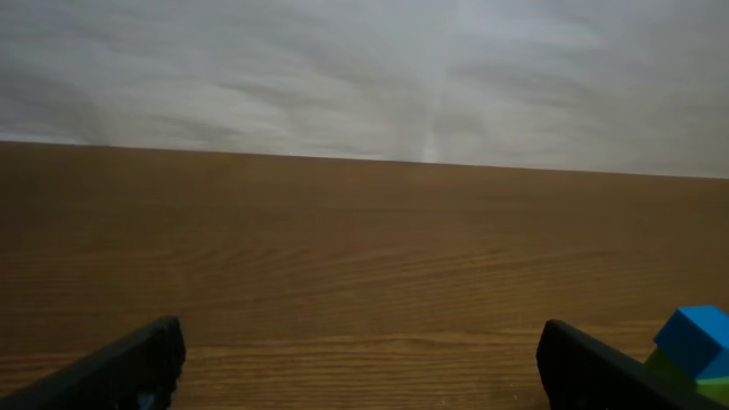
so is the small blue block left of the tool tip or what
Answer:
No
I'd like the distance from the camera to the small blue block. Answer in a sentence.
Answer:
The camera sees the small blue block at a depth of 21.4 centimeters.
